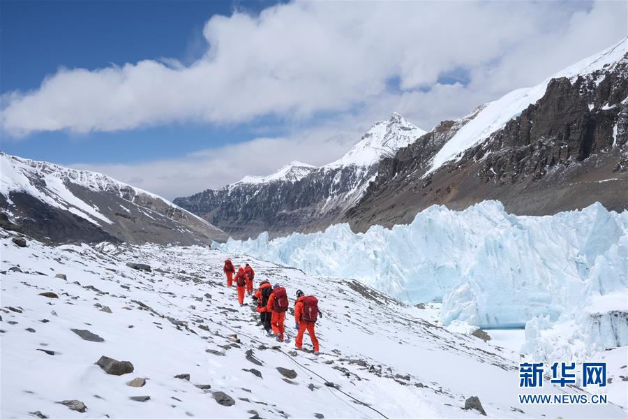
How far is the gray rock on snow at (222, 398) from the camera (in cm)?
493.4
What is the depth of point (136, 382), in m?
4.598
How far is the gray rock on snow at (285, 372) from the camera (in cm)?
699.6
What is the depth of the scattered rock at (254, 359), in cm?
718.9
